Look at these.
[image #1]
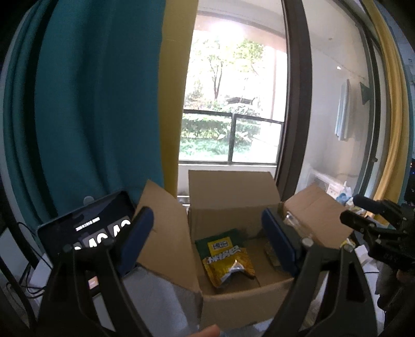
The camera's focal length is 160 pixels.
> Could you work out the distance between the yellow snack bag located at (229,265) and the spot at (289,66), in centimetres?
61.3 centimetres
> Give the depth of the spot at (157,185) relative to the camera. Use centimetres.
32.5 centimetres
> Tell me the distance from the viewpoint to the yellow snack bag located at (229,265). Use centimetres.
30.1 centimetres
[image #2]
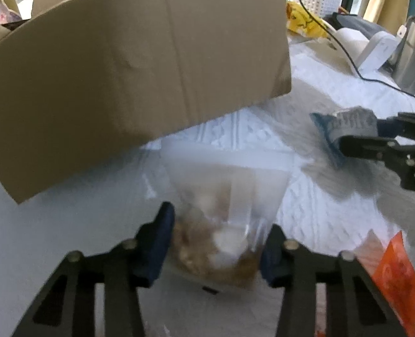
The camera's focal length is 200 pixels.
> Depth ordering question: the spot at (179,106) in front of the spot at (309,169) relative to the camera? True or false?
True
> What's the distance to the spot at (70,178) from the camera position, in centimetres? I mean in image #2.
14.4 centimetres
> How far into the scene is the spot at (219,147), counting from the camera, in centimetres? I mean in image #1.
192.9 centimetres
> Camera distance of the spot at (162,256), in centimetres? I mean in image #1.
17.6 centimetres
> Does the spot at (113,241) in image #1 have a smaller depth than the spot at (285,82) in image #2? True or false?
True
